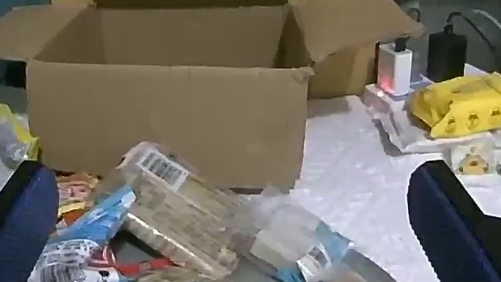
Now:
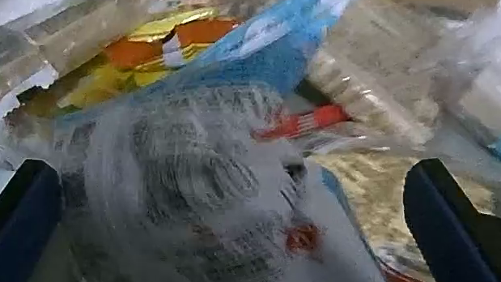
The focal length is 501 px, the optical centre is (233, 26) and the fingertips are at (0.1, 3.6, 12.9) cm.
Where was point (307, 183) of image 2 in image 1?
[110, 279]
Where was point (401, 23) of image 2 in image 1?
[210, 204]
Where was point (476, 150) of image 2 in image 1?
[265, 279]
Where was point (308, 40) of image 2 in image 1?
[115, 218]
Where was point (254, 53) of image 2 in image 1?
[86, 227]
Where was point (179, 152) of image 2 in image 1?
[53, 264]
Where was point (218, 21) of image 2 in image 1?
[82, 210]
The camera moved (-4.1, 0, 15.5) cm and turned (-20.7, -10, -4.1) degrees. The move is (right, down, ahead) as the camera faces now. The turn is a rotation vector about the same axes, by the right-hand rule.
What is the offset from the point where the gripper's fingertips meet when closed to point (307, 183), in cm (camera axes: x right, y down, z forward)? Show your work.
Same point in image 1: (110, 279)
Lens distortion: too large to triangulate
Estimated depth ≈ 11.0 cm
Right of the camera ≈ 1.7 cm
Down from the camera ≈ 3.6 cm
From the fingertips = (right, down, depth) - fingertips = (1.7, 3.6, 11.0) - (0.1, 3.6, 12.9) = (1.6, 0.0, -1.9) cm
Between the fingers? yes
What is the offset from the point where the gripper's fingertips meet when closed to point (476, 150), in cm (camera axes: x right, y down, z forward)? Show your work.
Same point in image 1: (265, 279)
Lens distortion: too large to triangulate
Estimated depth ≈ 23.1 cm
Right of the camera ≈ 12.5 cm
Down from the camera ≈ 6.4 cm
From the fingertips = (right, down, depth) - fingertips = (12.5, 6.4, 23.1) - (0.1, 3.6, 12.9) = (12.4, 2.8, 10.2) cm
Between the fingers? no
